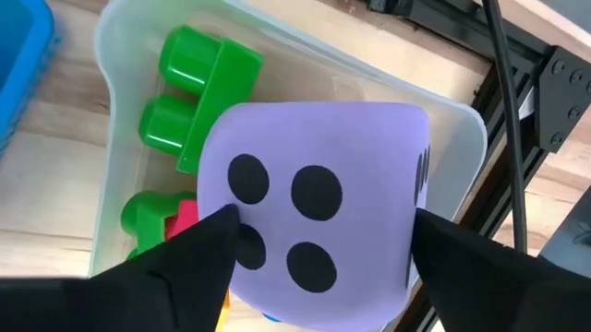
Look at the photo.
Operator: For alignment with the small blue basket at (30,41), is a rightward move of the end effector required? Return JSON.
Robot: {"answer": false}
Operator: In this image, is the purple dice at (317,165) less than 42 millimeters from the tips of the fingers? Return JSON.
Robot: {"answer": true}
